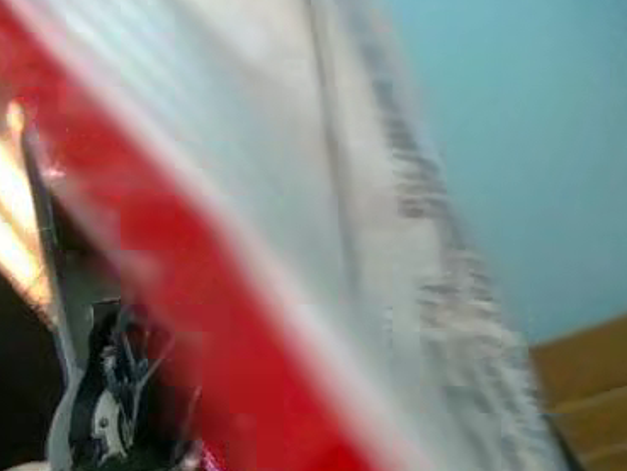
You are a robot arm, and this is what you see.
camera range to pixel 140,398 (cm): 20
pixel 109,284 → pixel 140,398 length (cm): 4
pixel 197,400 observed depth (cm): 18
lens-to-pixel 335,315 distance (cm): 12
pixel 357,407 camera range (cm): 11
